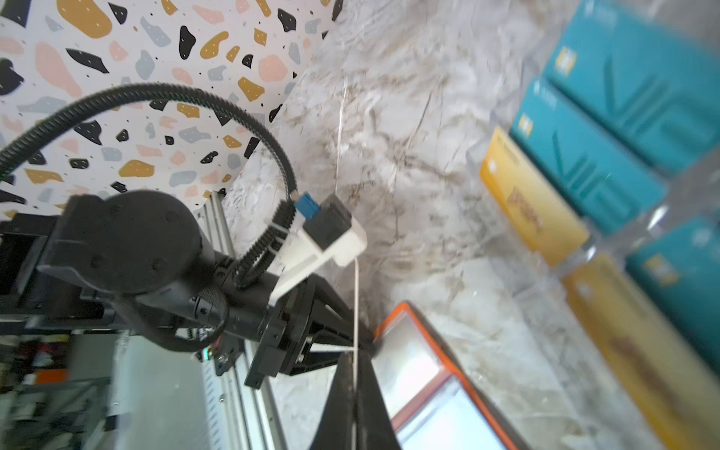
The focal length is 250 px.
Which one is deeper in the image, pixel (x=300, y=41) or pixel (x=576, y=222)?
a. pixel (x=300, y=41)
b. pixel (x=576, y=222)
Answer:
a
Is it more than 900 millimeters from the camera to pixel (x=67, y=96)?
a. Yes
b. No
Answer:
b
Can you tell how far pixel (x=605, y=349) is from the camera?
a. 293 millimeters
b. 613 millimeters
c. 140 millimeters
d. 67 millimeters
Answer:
c
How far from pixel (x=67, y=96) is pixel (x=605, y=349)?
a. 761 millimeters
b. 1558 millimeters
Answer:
a
